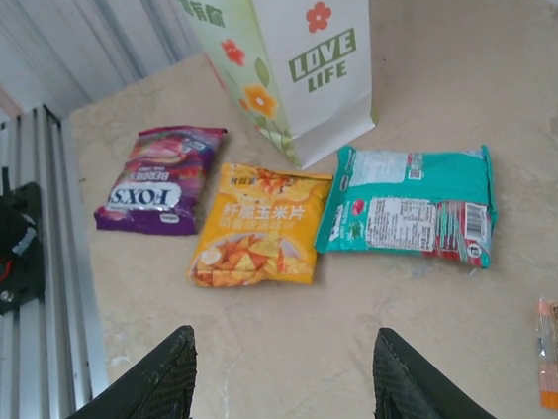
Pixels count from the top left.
(1) Compared with the spot at (x=418, y=286), is the spot at (x=194, y=237) closer to the camera? True or false?
Solution: false
(2) closer one? the spot at (x=237, y=73) / the spot at (x=142, y=130)
Solution: The spot at (x=237, y=73) is in front.
(3) Could you estimate how far the spot at (x=223, y=256) is from the camera, in cm? A rough figure will do.
Solution: I'd say 39 centimetres.
